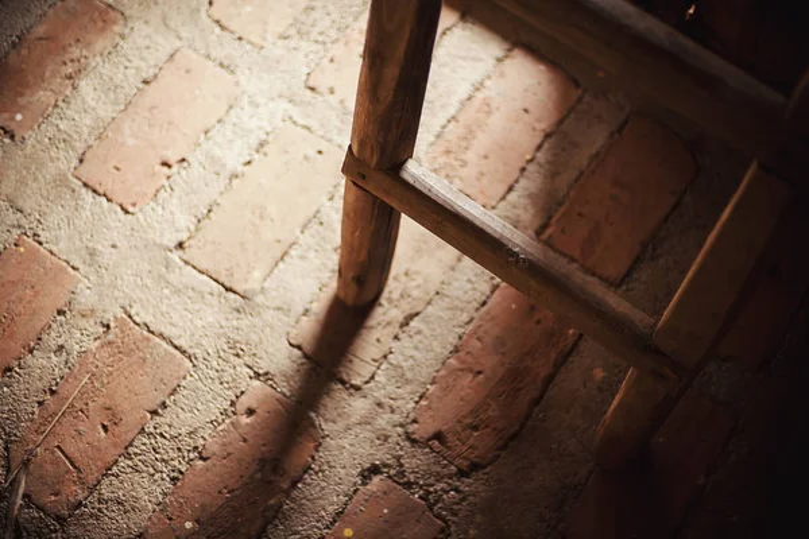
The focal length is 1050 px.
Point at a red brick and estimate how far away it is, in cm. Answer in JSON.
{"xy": [97, 414], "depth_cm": 98.2}
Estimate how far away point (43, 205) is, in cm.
106.0
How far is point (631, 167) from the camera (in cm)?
109.7
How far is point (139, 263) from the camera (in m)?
1.041
